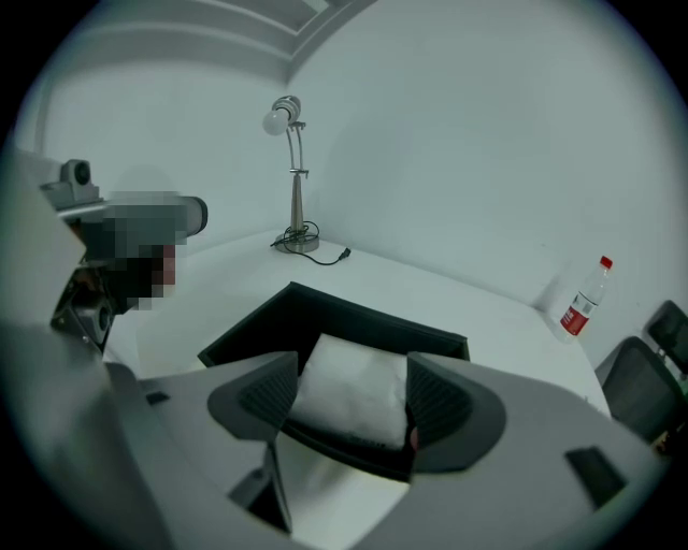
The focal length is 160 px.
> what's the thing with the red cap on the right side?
a clear plastic bottle
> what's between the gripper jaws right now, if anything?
a white, soft-looking packet
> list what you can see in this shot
A desk lamp with a cord, a bottle, a black open box, a white packet, a white table, an office chair and the gripper.
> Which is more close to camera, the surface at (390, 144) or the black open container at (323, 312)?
The black open container at (323, 312).
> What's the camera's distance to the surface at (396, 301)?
328 mm.
